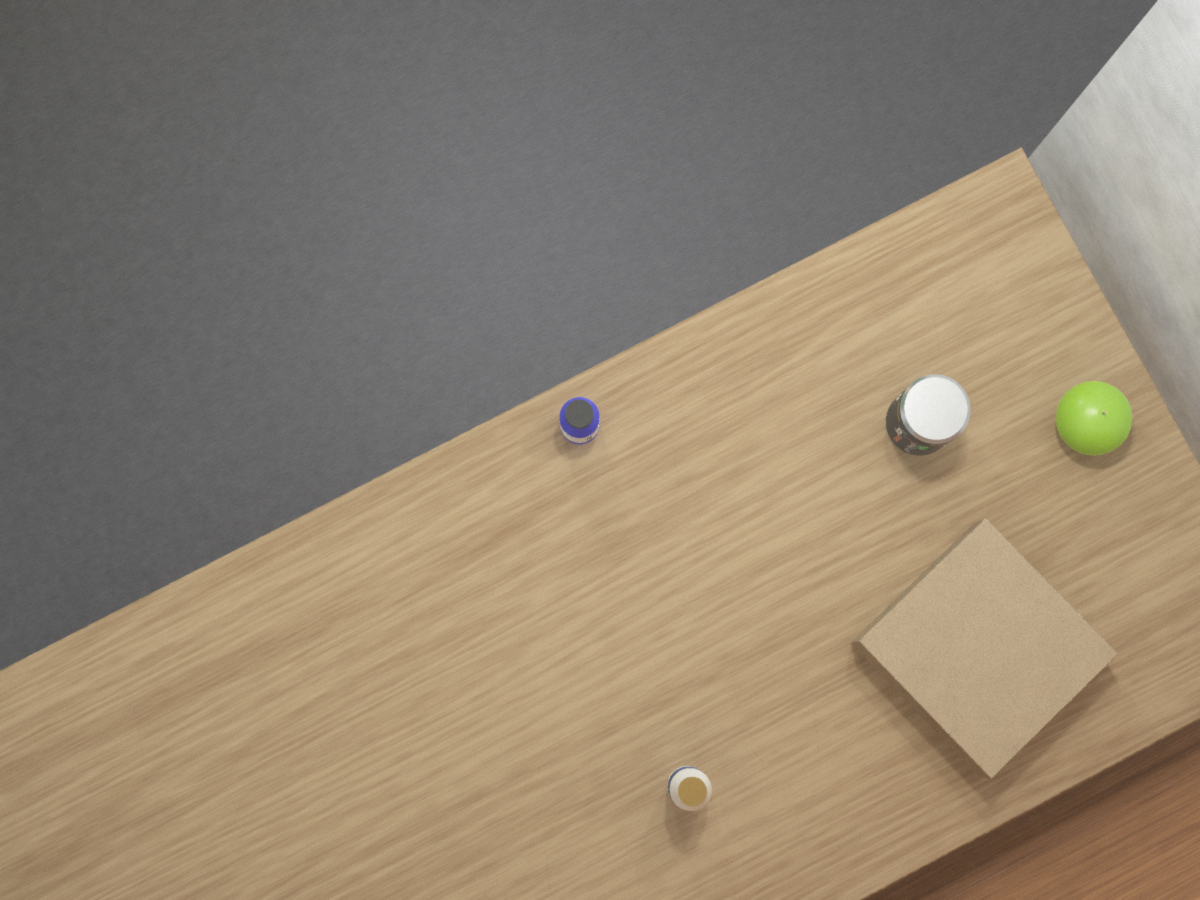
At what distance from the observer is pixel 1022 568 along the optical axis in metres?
2.048

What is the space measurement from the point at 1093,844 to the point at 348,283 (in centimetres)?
148.7

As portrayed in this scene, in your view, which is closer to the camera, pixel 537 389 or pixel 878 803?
pixel 878 803

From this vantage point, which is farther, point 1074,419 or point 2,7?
point 2,7

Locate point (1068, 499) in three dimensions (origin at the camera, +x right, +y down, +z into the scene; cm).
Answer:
(51.5, 5.4, 212.6)

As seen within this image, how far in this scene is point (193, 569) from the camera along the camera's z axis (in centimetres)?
291.1

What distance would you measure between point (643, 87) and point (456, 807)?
1.342m

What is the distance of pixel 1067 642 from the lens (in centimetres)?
203.9

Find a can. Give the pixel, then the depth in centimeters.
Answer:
(928,415), 202.6 centimeters

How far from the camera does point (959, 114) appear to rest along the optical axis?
300.2cm

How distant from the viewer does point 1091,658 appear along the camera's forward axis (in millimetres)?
2037

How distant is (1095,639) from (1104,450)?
205mm

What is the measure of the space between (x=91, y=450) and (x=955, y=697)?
4.857 feet

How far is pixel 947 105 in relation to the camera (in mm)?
3004

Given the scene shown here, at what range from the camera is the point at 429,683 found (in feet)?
6.886

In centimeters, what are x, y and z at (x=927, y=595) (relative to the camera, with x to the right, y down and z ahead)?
(34.6, 15.4, 204.4)

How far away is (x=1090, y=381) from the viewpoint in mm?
2097
